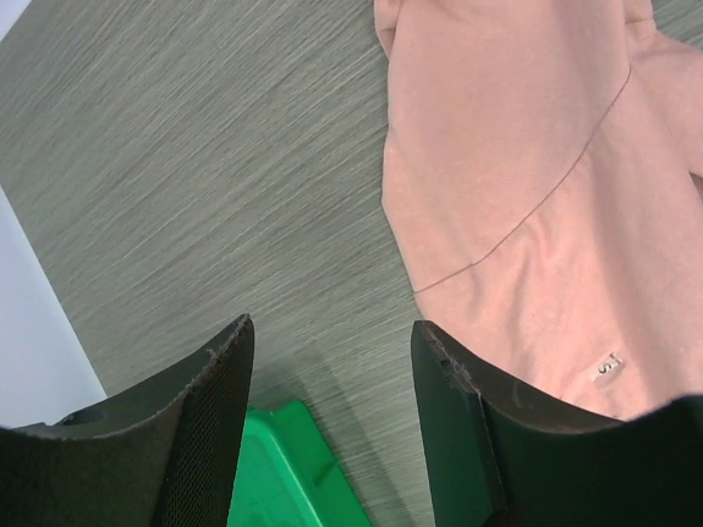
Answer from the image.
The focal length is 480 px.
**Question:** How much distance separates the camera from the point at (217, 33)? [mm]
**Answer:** About 324 millimetres.

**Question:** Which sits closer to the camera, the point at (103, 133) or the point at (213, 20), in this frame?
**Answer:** The point at (213, 20).

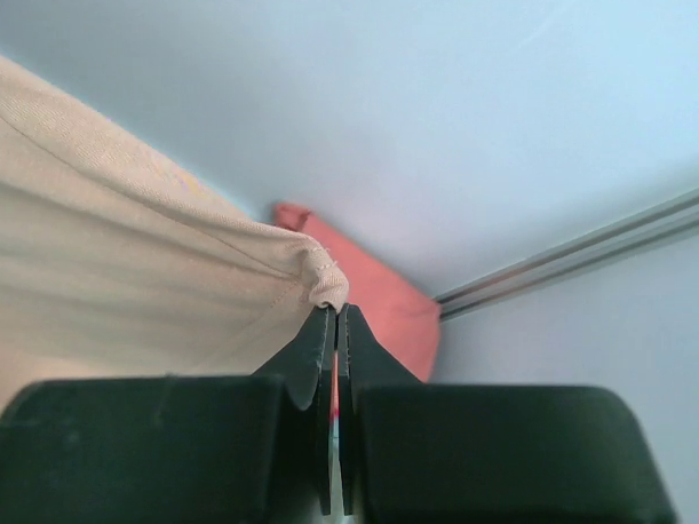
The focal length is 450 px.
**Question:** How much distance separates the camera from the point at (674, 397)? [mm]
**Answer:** About 382 millimetres.

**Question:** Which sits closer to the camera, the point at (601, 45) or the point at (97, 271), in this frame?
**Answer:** The point at (97, 271).

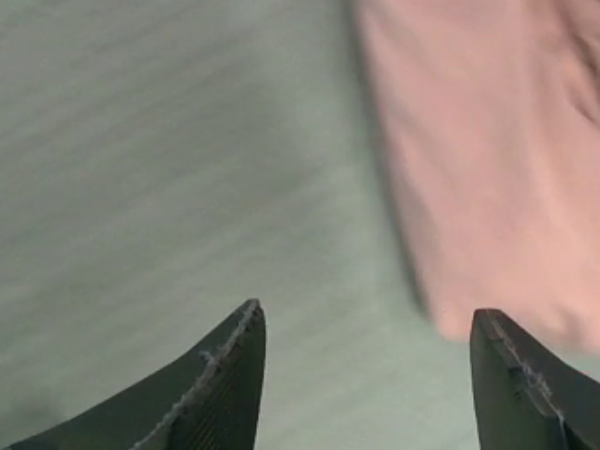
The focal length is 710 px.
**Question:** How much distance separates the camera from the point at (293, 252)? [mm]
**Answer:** About 352 millimetres.

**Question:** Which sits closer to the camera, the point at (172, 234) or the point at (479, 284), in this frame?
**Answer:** The point at (479, 284).

